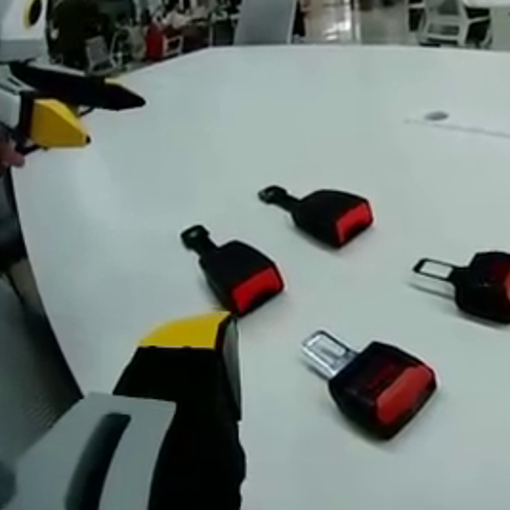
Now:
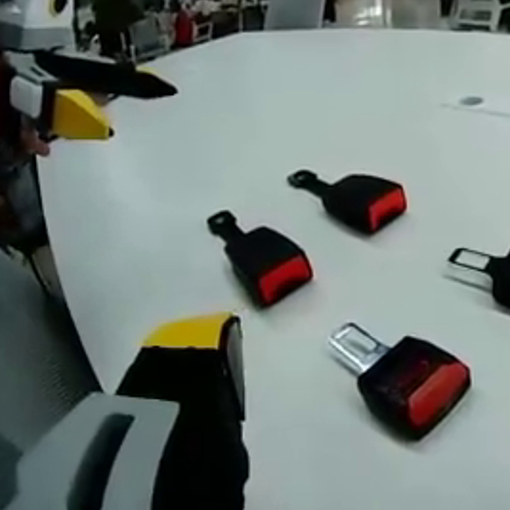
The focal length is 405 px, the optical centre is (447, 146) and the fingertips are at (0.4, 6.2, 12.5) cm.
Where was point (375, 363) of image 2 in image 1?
[344, 368]
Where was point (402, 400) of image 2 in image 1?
[371, 401]
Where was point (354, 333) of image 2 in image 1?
[324, 340]
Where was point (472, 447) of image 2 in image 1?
[440, 448]
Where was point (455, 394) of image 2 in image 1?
[421, 396]
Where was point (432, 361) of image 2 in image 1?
[399, 365]
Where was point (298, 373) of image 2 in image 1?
[272, 379]
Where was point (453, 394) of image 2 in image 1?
[419, 396]
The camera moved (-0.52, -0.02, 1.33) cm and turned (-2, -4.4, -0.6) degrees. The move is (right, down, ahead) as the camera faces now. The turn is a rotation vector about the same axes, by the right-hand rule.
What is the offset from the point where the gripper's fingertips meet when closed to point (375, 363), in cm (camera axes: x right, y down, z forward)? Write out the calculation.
In image 1: (344, 368)
Lens distortion: too large to triangulate
Estimated depth: about 20.2 cm
Right of the camera: about -4.0 cm
Down from the camera: about 12.3 cm
Offset = (right, down, depth) - fingertips = (-4.0, 12.3, 20.2) - (0.4, 6.2, 12.5) = (-4.4, 6.1, 7.7) cm
Between the fingers? no
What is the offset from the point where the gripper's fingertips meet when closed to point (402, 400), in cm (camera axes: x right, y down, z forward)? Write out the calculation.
In image 1: (371, 401)
Lens distortion: too large to triangulate
Estimated depth: about 17.7 cm
Right of the camera: about -2.3 cm
Down from the camera: about 13.0 cm
Offset = (right, down, depth) - fingertips = (-2.3, 13.0, 17.7) - (0.4, 6.2, 12.5) = (-2.7, 6.8, 5.2) cm
Between the fingers? no
